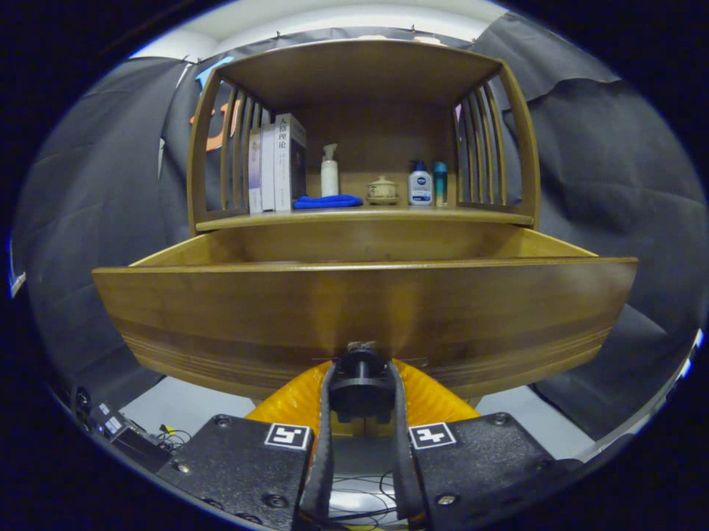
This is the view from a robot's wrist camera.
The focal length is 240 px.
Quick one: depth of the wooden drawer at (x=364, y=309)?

About 12.9 cm from the camera.

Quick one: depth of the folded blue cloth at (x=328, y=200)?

About 48.8 cm from the camera.

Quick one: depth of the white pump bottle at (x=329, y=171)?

About 55.0 cm from the camera.

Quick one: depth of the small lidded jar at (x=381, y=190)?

About 53.4 cm from the camera.

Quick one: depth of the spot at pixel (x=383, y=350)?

About 13.8 cm from the camera.

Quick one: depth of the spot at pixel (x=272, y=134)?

About 42.3 cm from the camera.

